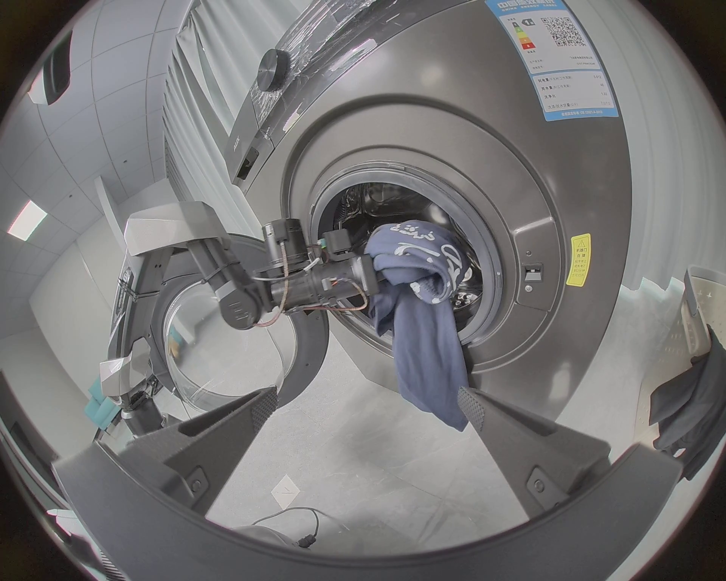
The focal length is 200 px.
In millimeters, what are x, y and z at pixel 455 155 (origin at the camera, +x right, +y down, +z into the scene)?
(83, -122, 147)

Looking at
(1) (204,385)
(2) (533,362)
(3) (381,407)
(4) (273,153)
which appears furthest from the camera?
(3) (381,407)

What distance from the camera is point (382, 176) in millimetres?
198

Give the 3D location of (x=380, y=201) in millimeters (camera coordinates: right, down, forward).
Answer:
(51, -267, 560)

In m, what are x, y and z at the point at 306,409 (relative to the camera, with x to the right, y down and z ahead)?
(-0.233, 0.486, 0.703)

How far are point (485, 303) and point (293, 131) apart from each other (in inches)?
13.04

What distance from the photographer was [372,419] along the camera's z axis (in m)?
0.569

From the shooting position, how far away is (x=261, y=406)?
79 millimetres

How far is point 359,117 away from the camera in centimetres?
16.6

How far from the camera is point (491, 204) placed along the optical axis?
15.7 centimetres

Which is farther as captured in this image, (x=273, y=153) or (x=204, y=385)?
(x=204, y=385)

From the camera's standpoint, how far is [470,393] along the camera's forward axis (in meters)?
0.085

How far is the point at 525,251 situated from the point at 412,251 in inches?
4.62

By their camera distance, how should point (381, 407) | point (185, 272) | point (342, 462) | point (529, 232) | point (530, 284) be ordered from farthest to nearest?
point (381, 407), point (342, 462), point (185, 272), point (530, 284), point (529, 232)

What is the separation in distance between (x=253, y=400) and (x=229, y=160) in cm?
48.2

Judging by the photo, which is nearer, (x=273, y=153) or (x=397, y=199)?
(x=273, y=153)

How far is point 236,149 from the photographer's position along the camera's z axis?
0.286 m

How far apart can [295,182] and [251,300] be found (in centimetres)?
19.8

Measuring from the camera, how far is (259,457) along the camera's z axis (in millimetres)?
562

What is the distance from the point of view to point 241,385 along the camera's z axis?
0.408 meters

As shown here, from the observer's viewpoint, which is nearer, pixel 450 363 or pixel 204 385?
pixel 450 363

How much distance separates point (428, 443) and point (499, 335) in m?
0.404

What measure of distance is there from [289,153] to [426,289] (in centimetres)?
26.8
